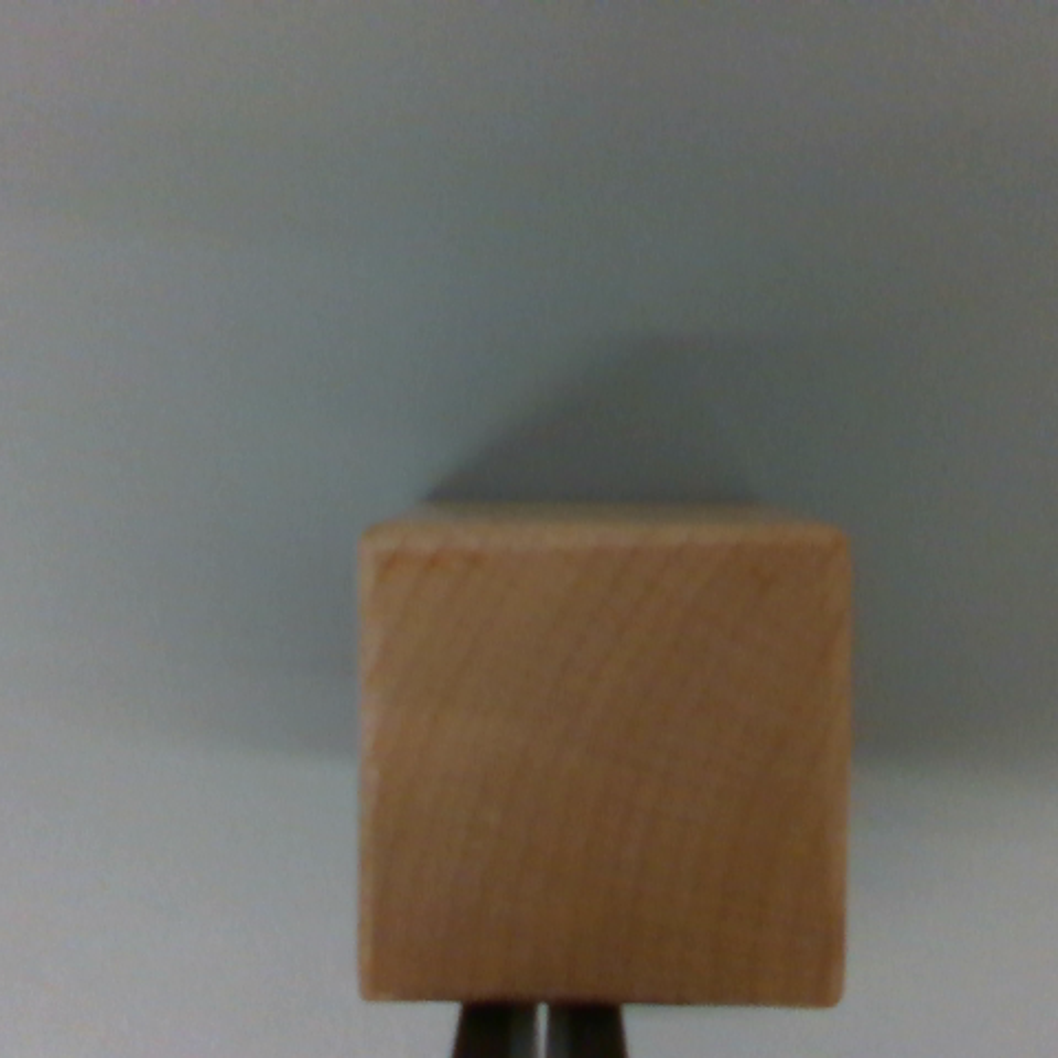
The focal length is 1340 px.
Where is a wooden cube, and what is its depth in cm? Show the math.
Position in the image: (609, 688)
Edge pixels: (362, 756), (847, 756)
Size in pixels = 847 - 362 = 485 px
True size ≈ 4.3 cm
Depth = focal length × true size / size in pixels = 1340 × 4.3 / 485 = 11.9 cm
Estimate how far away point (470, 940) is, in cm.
12.0
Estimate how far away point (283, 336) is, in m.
0.158
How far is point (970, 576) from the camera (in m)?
0.159
